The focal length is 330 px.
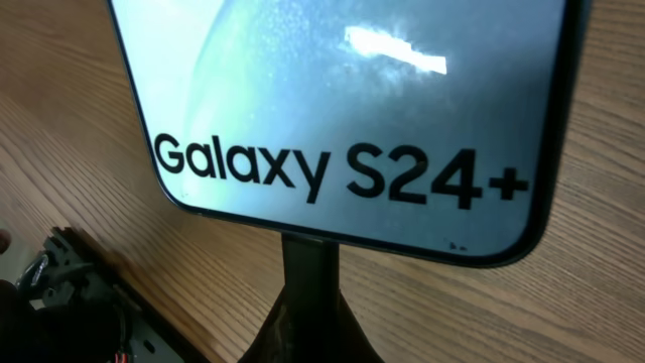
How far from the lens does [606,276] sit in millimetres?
229

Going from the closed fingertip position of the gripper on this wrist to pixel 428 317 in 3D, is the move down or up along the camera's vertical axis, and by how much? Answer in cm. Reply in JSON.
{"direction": "down", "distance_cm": 7.5}

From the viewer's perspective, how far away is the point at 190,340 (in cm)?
32.8

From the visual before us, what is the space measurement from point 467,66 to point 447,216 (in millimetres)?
23

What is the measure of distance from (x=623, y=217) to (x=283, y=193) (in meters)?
0.282

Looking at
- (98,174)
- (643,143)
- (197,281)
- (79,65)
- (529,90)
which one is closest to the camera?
(529,90)

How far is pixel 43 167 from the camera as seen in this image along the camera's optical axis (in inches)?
17.56

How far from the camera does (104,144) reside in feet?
1.359

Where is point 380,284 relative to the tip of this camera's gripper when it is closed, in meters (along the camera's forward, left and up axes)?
(0.182, -0.052, -0.054)

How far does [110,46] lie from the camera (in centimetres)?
44.3

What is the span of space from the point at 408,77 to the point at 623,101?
295 mm

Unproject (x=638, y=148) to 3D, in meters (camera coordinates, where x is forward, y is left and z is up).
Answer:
(0.235, -0.231, 0.023)

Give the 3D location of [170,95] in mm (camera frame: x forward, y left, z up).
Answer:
(62, 28, 16)

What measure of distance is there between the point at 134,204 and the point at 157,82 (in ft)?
1.222

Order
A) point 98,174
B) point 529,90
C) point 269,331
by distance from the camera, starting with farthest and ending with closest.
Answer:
point 98,174 → point 269,331 → point 529,90

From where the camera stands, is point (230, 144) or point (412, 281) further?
point (412, 281)

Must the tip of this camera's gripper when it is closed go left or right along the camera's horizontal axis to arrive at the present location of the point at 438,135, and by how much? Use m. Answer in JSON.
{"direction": "right", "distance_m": 0.018}

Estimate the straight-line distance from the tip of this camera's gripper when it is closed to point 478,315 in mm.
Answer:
210

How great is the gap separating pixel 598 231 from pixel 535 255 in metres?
0.045

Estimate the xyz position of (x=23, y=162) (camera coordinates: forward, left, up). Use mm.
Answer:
(461, 422, 24)

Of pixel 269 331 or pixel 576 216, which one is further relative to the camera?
pixel 576 216

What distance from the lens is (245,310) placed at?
0.314 meters

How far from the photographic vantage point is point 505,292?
9.71 inches

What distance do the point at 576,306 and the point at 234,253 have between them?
287 millimetres

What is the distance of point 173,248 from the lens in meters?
0.353

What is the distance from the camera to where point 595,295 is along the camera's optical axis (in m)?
0.229
